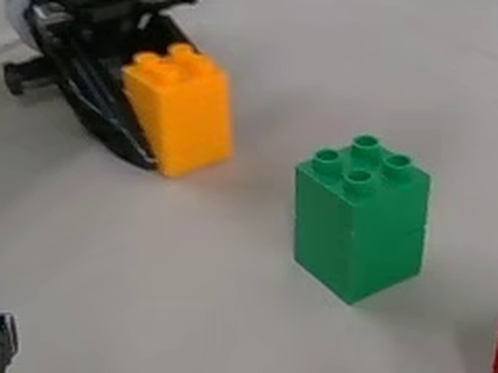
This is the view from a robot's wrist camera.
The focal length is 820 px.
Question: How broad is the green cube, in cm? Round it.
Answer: 4

